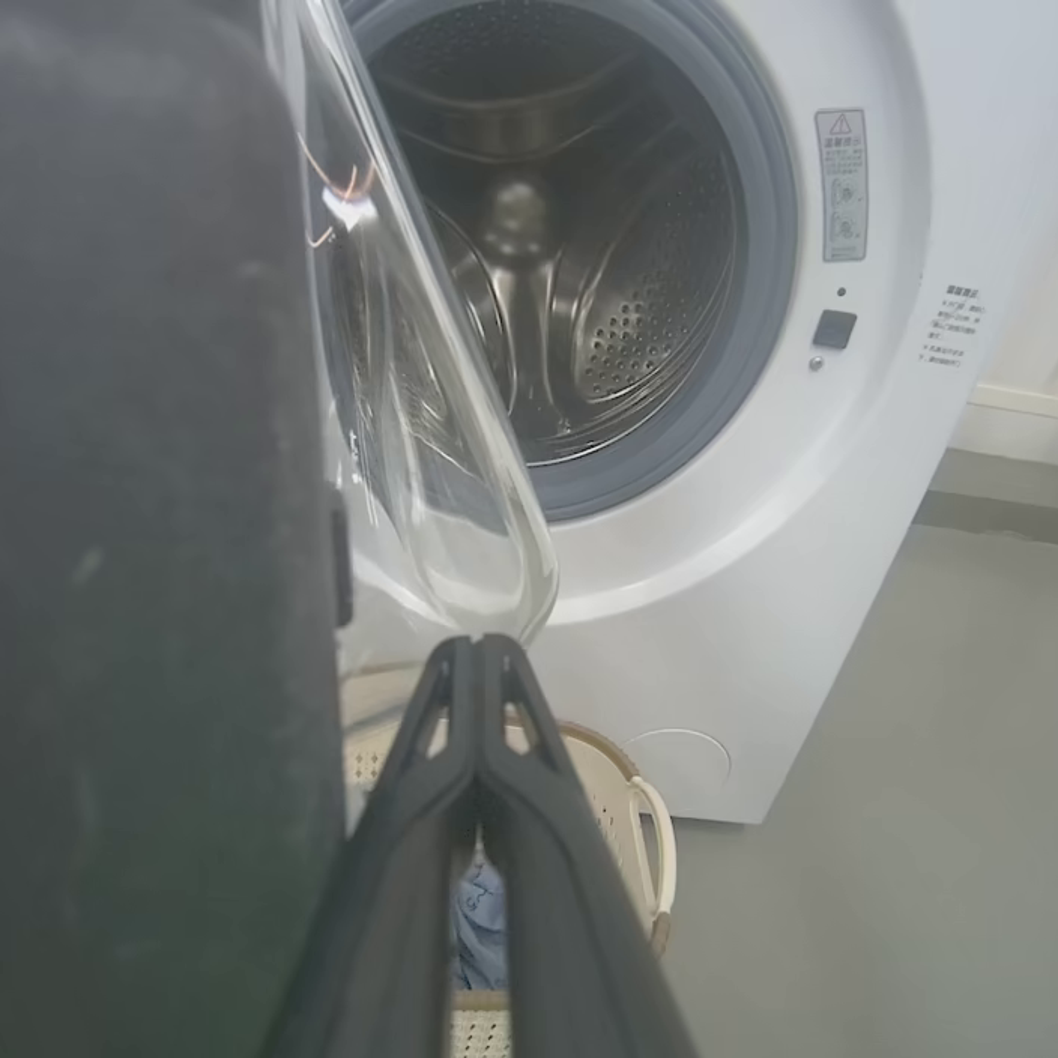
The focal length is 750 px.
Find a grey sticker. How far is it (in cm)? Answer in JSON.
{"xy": [840, 122], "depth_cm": 39.5}
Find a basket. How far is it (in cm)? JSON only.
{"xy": [621, 794], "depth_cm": 55.2}
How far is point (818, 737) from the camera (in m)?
0.806
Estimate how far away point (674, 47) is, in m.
0.377
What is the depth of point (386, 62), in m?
0.398
